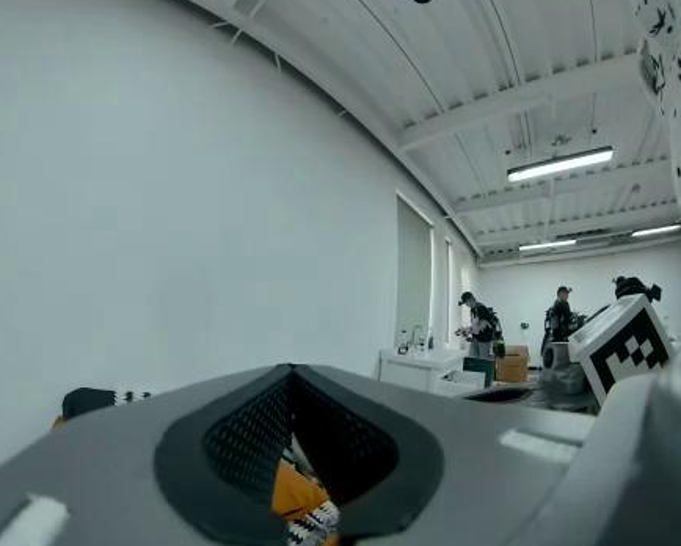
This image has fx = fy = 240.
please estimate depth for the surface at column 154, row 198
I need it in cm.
74.8
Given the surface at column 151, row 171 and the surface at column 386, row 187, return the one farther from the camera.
surface at column 386, row 187
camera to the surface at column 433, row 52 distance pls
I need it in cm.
132.5
